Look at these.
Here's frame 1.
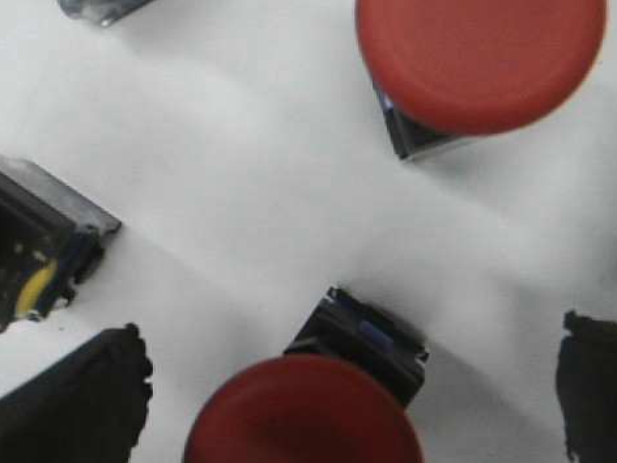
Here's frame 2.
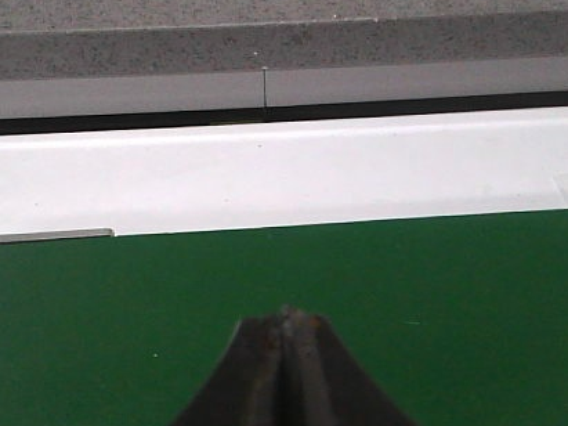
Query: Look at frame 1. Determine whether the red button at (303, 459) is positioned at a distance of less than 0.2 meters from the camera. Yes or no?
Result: Yes.
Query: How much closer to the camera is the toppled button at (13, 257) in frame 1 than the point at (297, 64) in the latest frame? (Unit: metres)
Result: 0.358
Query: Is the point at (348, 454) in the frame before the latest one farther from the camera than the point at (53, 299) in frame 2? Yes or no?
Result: No.
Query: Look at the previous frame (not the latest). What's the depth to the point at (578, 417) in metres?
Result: 0.105
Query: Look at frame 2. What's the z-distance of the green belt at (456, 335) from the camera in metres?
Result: 0.345
